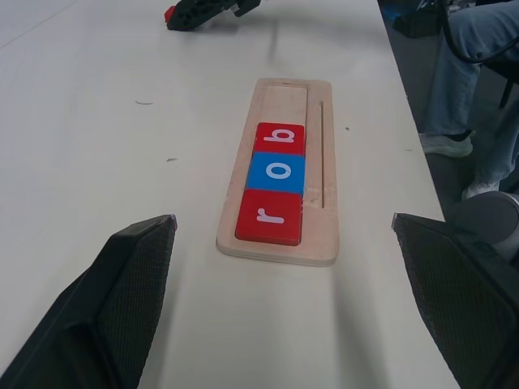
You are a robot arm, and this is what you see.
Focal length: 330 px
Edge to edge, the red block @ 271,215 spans 31 mm.
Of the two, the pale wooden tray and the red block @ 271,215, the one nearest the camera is the red block.
